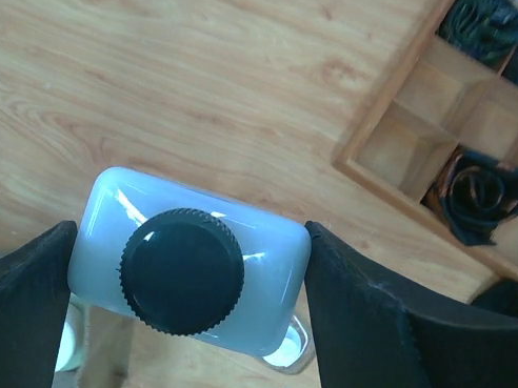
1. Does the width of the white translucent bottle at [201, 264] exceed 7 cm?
No
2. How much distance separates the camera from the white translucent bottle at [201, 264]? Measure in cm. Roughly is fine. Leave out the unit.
11
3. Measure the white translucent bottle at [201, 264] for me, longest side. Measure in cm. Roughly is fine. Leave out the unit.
7
